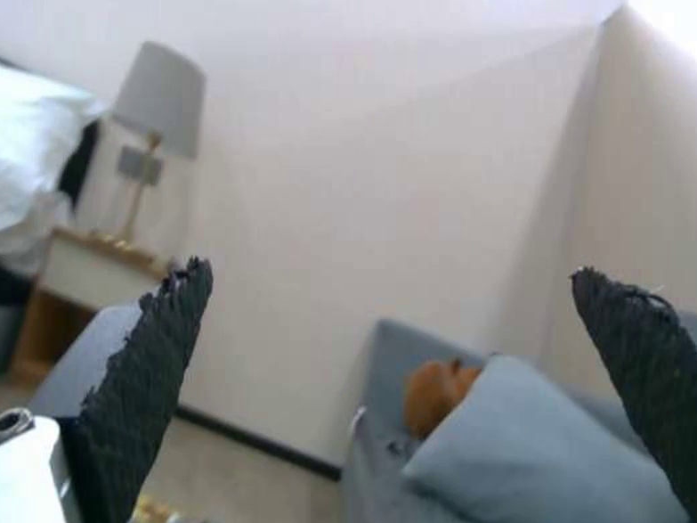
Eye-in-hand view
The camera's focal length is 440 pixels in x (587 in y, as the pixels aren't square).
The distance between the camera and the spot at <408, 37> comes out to 2.06 m.
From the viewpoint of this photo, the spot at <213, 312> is 1.86 m away.
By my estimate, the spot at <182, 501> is 1.24 m from the camera.
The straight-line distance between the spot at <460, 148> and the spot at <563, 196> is 0.54 m.
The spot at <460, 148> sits 2.04 m from the camera.
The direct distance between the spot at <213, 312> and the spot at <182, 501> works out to 0.72 m.
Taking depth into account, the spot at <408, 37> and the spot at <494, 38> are 0.43 m apart.
